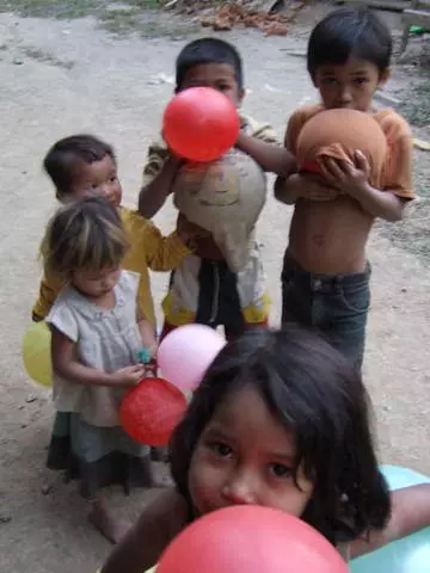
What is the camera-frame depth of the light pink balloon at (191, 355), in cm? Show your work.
Edge pixels: (206, 325), (169, 382)
True size across the line of sight ≈ 16.1 cm
Apparent size = √((206 − 169)² + (382 − 325)²) = 68 px
Focal length ≈ 790 px
Depth = focal length × true size / apparent size = 790 × 16.1 / 68 = 187.0 cm
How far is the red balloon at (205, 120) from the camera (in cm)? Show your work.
Edge pixels: (161, 125), (239, 125)
True size across the line of sight ≈ 19.1 cm
Apparent size = 239 − 161 = 78 px
Depth = focal length × true size / apparent size = 790 × 19.1 / 78 = 193.4 cm
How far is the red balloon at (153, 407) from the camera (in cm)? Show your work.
Edge pixels: (167, 381), (134, 440)
True size across the line of sight ≈ 17.2 cm
Apparent size = √((167 − 134)² + (440 − 381)²) = 68 px
Depth = focal length × true size / apparent size = 790 × 17.2 / 68 = 199.8 cm
